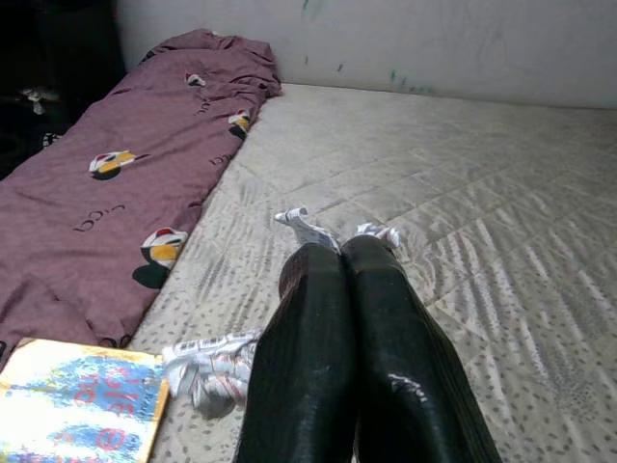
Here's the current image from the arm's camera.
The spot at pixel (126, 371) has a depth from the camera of 460 millimeters.
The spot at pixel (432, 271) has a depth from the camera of 654 millimeters.
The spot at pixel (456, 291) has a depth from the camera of 620 millimeters.
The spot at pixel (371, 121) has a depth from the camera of 1147 millimeters.
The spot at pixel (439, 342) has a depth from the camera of 65 millimeters.
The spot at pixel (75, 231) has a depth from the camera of 660 millimeters.
